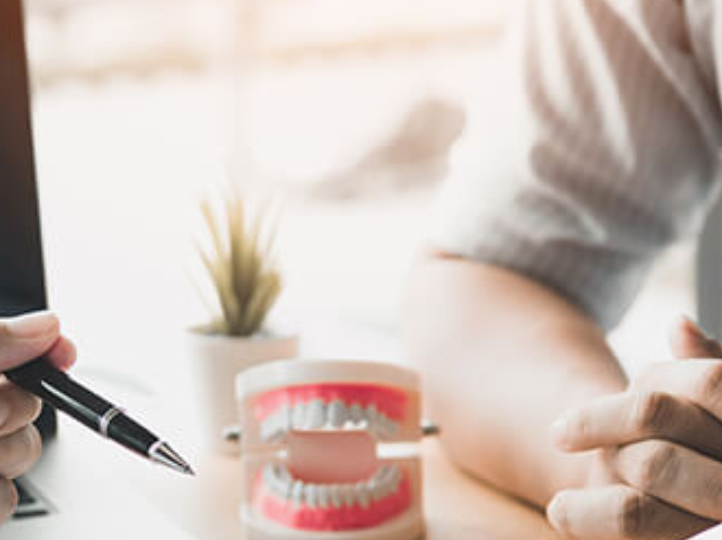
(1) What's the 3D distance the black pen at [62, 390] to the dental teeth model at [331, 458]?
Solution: 17.4 cm
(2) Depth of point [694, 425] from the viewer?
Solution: 92.0 cm
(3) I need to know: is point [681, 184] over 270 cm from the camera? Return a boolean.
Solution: False
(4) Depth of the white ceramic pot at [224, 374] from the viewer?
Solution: 116.2 cm
